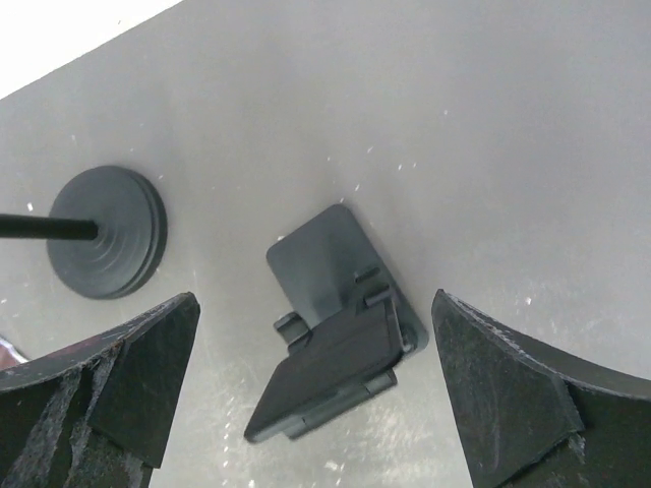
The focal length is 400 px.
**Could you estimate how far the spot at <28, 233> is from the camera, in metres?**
0.262 metres

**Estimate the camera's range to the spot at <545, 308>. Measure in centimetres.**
24.8 centimetres

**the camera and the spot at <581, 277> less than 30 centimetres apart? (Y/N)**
Y

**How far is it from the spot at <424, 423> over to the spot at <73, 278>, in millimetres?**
294 millimetres

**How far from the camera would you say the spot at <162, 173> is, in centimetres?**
33.0 centimetres

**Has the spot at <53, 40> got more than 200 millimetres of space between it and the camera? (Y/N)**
Y

